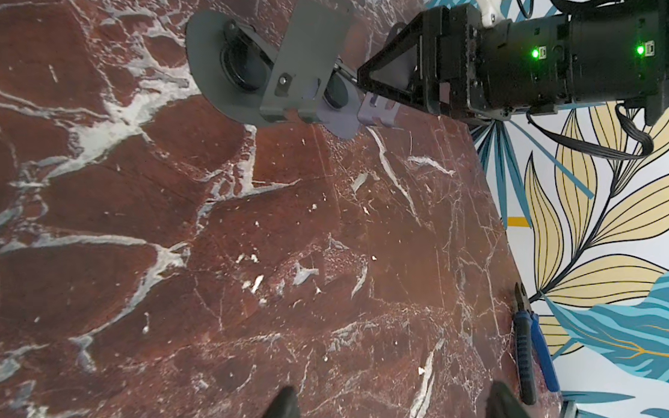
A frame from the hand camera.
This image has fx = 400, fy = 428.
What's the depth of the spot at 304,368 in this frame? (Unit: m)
Close to 0.272 m.
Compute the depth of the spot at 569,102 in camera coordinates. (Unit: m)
Its depth is about 0.240 m.
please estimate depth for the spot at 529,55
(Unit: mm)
240 mm or so.
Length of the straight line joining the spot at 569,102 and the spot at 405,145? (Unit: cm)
approx 23.4 cm
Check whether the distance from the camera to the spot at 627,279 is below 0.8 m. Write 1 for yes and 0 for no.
1
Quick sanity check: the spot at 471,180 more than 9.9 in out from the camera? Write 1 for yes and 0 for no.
1
